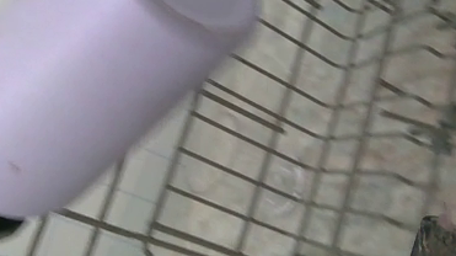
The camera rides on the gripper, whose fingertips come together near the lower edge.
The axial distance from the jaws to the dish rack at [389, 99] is 293 millimetres.
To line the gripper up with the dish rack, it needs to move 185 millimetres right.
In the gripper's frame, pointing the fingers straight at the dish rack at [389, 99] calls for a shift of 185 millimetres right and 131 millimetres down.
